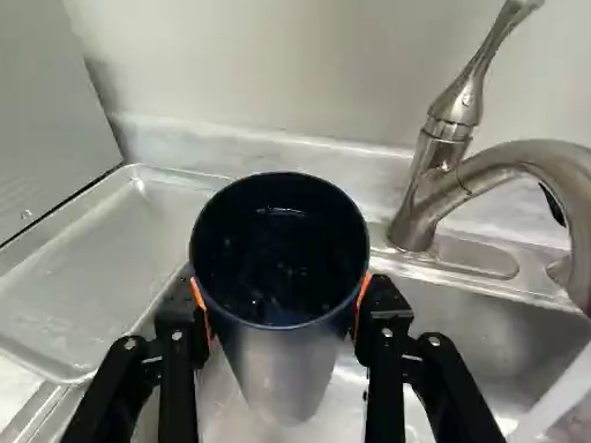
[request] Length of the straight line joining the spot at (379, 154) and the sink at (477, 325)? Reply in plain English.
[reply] About 10.0 inches.
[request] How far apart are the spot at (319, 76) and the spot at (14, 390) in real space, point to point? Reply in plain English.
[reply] My estimate is 18.4 inches.
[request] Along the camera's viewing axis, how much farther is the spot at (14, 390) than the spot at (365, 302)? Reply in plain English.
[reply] Just about 3.6 inches.
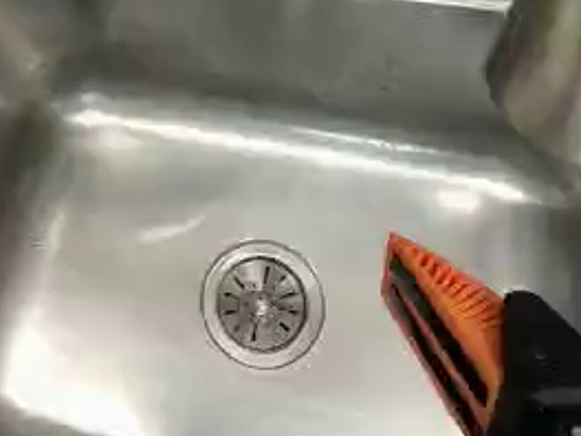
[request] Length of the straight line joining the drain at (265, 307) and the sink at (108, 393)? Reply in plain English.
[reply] About 6.4 inches.
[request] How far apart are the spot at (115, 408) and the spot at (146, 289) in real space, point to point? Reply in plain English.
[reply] My estimate is 4.1 inches.
